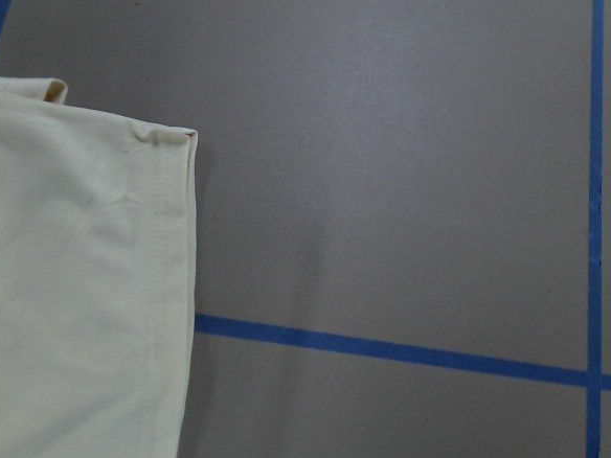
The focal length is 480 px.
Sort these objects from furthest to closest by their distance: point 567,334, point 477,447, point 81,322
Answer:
point 567,334 → point 477,447 → point 81,322

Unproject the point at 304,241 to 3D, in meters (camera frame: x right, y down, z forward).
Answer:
(0.000, 0.007, 0.289)

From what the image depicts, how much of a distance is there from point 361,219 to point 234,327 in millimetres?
100

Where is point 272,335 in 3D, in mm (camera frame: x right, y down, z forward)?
(-19, 60, 275)

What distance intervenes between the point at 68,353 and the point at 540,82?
34.8cm

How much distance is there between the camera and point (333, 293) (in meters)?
0.286

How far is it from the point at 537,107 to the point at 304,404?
0.839 feet

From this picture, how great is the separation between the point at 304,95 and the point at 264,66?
0.104ft

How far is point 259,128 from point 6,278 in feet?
0.527

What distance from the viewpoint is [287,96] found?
0.306m

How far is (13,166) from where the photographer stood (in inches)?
10.39

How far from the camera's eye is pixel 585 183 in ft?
1.094

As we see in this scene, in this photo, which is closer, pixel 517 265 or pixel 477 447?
pixel 477 447

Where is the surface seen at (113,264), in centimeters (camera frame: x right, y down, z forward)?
(-10.3, 1.9, 26.1)

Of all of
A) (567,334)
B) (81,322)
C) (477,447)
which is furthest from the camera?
(567,334)

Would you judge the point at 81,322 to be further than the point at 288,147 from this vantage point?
No

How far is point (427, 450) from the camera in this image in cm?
27.8

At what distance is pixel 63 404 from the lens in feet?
0.804

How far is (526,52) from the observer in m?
0.346

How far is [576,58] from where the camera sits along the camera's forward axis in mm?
354

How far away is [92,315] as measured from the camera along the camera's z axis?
0.834 ft

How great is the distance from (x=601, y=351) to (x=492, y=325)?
0.256 ft

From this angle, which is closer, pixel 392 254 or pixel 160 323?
pixel 160 323
